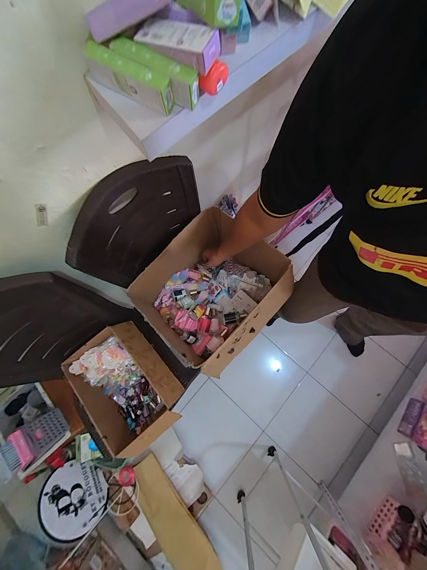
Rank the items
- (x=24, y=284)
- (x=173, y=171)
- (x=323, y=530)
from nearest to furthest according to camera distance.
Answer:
1. (x=24, y=284)
2. (x=173, y=171)
3. (x=323, y=530)

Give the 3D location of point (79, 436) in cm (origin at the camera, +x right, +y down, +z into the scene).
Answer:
(-64.9, 73.6, 97.6)

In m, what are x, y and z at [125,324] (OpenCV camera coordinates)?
(-0.321, 0.142, 0.731)

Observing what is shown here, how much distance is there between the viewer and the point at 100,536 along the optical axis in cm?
90.8

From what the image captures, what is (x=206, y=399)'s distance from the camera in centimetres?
116.7

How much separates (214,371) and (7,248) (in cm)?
58.7

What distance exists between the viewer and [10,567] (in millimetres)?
904

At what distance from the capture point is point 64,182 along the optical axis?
414mm

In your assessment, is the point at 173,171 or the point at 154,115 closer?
the point at 154,115

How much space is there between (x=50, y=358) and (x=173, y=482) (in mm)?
874

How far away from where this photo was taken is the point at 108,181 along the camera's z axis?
0.473 m

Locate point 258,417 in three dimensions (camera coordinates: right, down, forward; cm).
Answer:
(25.3, 75.2, 114.3)

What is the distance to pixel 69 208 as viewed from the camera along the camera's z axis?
46.5 cm

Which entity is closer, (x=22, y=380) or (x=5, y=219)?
(x=5, y=219)

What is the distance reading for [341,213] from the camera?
0.507 metres

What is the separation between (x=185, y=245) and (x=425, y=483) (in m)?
1.414

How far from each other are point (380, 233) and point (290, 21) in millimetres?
434

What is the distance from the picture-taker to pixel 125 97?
30.1 cm

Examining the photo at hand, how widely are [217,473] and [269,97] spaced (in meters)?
1.610

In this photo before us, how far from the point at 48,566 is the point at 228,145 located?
1.771 m

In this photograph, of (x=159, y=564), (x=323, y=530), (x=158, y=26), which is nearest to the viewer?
(x=158, y=26)

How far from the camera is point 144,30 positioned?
10.75 inches

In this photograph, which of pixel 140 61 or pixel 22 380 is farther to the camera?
pixel 22 380
